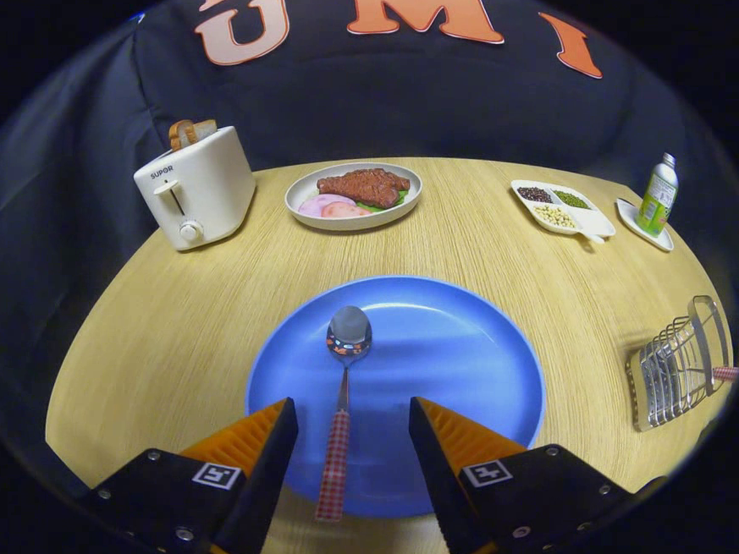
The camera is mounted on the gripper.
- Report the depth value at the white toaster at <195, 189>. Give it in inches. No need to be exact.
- 12 in
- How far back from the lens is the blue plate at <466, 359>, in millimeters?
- 192 mm
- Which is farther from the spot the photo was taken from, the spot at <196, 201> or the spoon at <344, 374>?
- The spot at <196, 201>
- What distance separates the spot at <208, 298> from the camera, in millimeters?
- 281 mm
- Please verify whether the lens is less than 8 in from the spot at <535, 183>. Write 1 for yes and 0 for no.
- 0
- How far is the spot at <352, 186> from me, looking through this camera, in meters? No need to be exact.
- 0.40 m
